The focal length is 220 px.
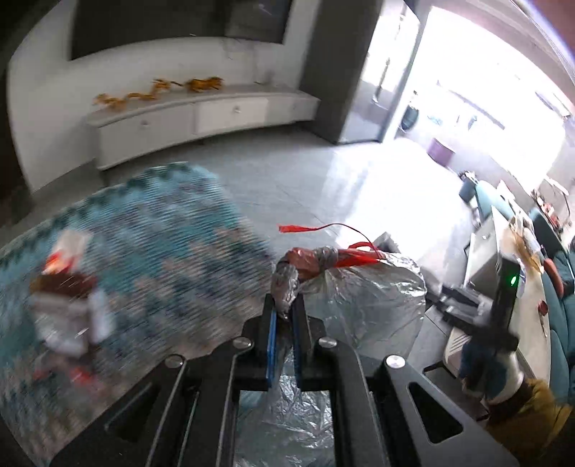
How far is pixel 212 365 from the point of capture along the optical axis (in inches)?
2.46

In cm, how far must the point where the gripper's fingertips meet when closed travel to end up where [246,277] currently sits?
14.0

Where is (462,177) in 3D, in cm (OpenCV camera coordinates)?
(287.6, -103.2, 258.6)

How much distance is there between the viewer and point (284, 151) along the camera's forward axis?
1547mm

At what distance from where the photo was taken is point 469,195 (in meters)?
1.933

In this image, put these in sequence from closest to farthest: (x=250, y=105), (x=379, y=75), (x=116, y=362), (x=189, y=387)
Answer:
(x=189, y=387)
(x=116, y=362)
(x=250, y=105)
(x=379, y=75)

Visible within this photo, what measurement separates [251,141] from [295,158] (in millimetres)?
384

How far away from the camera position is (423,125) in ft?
9.355

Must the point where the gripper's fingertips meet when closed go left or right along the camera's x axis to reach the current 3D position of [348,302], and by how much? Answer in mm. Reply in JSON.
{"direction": "right", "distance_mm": 39}

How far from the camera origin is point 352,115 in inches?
65.19

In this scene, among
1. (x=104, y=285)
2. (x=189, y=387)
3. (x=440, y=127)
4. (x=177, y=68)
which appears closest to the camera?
(x=189, y=387)

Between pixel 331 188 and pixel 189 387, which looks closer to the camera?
pixel 189 387

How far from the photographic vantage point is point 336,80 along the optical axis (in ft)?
4.921

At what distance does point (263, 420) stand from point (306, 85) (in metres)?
2.306

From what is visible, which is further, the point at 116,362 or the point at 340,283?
the point at 116,362

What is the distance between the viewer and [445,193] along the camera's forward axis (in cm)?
193.9

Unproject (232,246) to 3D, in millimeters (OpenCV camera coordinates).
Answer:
(-69, 6, 289)

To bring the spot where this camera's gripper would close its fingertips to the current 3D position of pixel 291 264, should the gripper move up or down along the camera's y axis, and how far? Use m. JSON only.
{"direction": "up", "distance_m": 0.022}

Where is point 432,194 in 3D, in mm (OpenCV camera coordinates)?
(1424, -454, 1750)

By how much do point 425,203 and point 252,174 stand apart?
142.4 centimetres

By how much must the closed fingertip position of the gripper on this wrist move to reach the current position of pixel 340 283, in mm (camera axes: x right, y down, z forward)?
(34, -10, 0)

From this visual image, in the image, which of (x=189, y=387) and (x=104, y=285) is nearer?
(x=189, y=387)

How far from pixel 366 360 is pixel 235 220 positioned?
0.282m

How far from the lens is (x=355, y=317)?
12.2 cm

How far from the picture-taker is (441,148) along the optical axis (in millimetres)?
2552

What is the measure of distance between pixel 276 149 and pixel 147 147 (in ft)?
2.981

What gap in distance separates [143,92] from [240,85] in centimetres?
75.5
